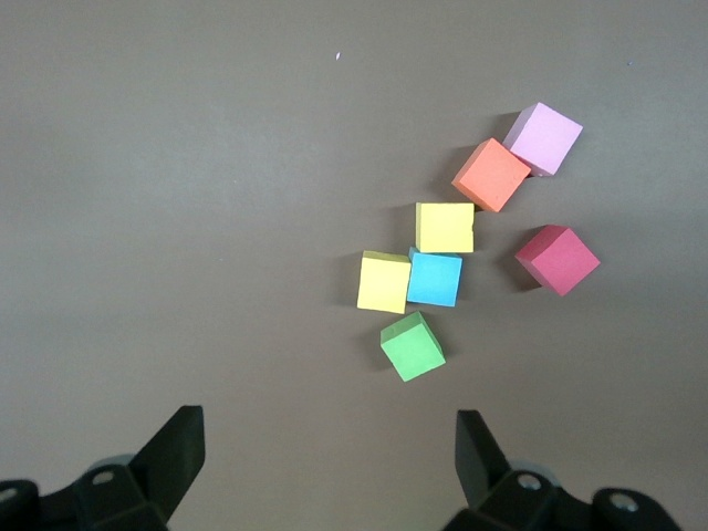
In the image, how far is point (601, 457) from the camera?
2.029 feet

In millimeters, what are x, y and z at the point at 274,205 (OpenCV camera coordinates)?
(-110, -87, 573)

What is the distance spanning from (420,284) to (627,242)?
0.948 feet

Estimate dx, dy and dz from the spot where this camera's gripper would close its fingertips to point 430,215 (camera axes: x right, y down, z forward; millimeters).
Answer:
(97, -128, 345)

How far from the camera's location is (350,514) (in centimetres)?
65.0

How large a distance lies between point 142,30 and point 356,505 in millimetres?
723

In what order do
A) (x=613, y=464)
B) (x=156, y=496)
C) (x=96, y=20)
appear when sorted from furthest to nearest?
(x=613, y=464)
(x=96, y=20)
(x=156, y=496)

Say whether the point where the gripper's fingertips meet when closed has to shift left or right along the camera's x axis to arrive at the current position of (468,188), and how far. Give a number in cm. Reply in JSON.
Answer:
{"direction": "right", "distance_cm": 14.1}

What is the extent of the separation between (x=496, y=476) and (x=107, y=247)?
0.620 metres

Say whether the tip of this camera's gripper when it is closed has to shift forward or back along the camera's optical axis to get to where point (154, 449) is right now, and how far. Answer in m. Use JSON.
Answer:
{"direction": "back", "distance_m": 0.045}

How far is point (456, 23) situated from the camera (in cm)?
52.5

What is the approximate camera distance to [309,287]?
591 millimetres

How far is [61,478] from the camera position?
0.660 m

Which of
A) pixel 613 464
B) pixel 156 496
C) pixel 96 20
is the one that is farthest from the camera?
pixel 613 464

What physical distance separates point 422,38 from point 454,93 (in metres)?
0.078

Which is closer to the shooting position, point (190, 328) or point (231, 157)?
point (231, 157)

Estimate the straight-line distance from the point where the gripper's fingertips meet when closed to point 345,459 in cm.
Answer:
51.9

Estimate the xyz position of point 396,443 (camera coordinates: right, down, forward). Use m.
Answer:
(0.057, 0.253, 0.627)

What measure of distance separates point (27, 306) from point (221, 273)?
293mm

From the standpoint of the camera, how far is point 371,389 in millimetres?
614

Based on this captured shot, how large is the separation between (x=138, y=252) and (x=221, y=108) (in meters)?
0.228

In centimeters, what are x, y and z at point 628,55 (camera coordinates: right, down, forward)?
(33.5, -26.4, 52.4)

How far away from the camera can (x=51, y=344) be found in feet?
2.038

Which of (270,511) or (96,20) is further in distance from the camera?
(270,511)

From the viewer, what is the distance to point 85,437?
646 millimetres

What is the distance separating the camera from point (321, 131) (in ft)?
1.817

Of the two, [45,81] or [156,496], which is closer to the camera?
[156,496]
